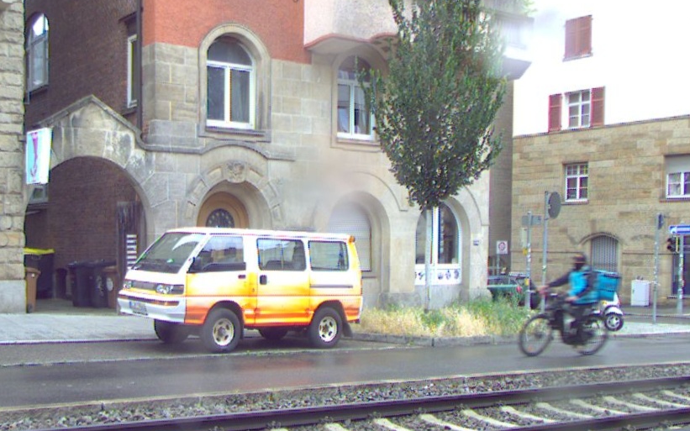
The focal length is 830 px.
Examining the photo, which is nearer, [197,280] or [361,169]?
[197,280]

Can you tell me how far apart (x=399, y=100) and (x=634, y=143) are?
25110mm

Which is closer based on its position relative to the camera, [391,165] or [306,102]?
[391,165]

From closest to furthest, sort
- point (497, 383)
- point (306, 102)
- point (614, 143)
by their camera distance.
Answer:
point (497, 383), point (306, 102), point (614, 143)

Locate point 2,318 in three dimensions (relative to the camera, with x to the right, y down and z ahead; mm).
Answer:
(-6048, 1741, 13787)

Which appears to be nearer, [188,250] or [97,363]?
[97,363]

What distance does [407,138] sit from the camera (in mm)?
18274

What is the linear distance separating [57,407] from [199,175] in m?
11.4

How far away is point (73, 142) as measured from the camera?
53.2ft

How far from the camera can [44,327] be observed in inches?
530

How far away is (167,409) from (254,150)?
1205cm

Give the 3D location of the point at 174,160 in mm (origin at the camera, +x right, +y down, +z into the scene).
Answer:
(-3721, -1166, 17801)

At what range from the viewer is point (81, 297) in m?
18.7

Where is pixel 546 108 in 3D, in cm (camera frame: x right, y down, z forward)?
(926, -481, 4273)

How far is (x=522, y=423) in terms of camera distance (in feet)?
26.3

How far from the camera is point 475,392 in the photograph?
32.5ft

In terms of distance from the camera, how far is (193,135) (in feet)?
59.9

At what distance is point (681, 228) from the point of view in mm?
33553

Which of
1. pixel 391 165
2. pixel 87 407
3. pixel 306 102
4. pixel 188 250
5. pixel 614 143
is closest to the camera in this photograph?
pixel 87 407

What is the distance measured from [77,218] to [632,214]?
27026mm

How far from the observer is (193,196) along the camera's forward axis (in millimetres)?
18102

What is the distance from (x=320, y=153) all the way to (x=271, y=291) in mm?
7506

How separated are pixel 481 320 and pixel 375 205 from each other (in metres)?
5.43
